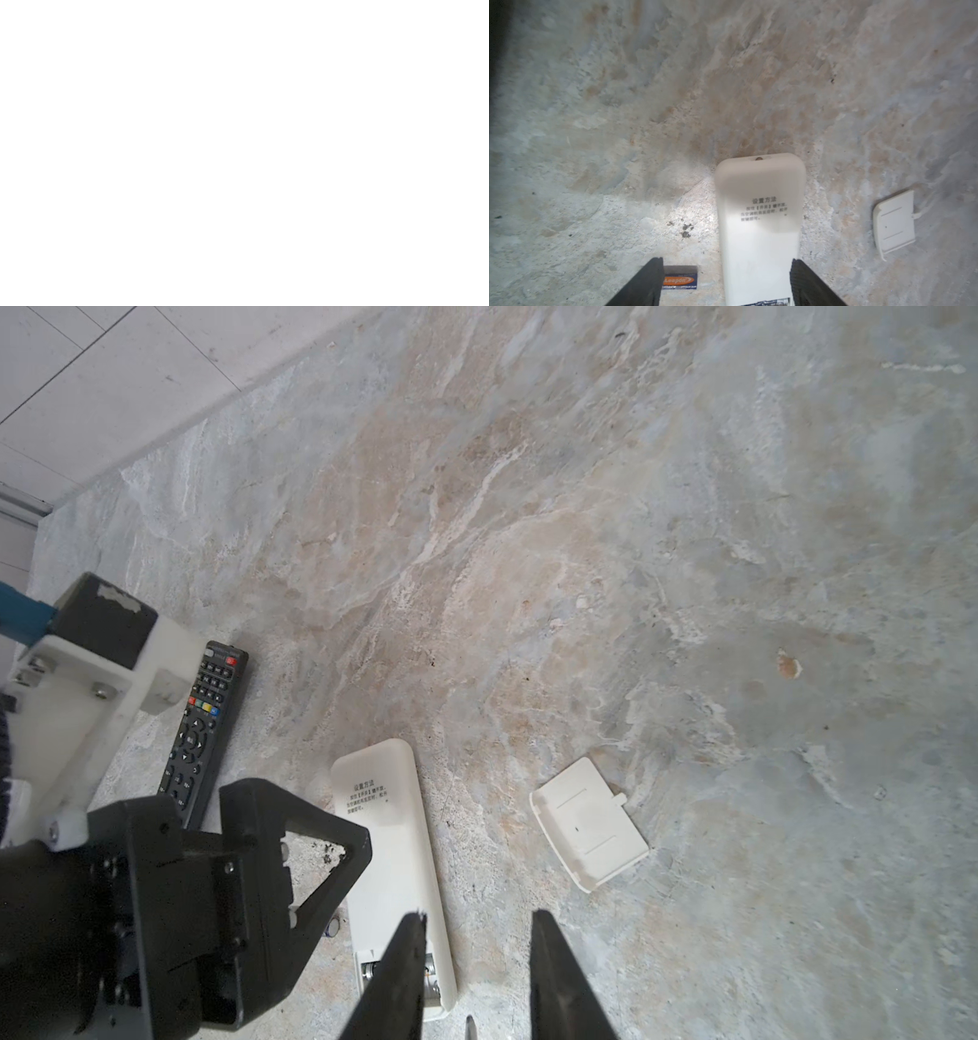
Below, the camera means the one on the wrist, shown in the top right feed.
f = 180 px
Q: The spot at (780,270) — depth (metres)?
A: 0.125 m
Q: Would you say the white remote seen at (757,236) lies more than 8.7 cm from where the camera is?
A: yes
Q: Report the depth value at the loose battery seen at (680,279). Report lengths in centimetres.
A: 12.7 cm
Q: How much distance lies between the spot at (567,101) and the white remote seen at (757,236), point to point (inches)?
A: 5.1 in
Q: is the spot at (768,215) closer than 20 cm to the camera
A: yes
